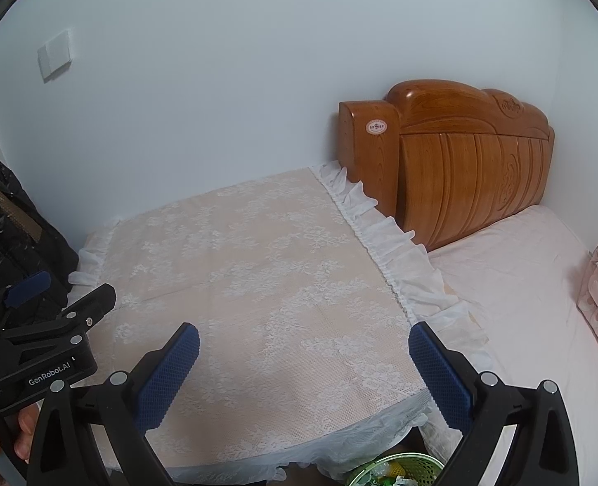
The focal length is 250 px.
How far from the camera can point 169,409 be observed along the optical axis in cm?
23.3

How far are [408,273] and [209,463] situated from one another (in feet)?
1.195

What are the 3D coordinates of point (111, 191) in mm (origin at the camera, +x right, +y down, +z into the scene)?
(-477, -136, 511)

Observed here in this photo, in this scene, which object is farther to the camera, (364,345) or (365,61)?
(365,61)

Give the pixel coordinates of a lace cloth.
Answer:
(262,304)

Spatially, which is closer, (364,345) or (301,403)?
(301,403)

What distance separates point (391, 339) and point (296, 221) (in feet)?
0.804

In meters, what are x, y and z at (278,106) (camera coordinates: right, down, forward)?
(-0.050, -0.331, 0.555)

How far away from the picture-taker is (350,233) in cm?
40.8

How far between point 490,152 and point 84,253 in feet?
3.991

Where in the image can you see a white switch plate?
(54, 61)

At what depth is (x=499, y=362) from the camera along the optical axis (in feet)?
1.680

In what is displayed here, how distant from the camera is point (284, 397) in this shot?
0.825ft

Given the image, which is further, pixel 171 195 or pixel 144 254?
pixel 171 195

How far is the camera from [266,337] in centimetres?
30.1

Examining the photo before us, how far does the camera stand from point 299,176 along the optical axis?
51.7 cm

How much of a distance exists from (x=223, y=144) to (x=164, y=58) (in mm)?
266

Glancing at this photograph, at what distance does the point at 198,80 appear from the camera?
0.443 metres

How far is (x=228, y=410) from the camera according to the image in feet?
0.786
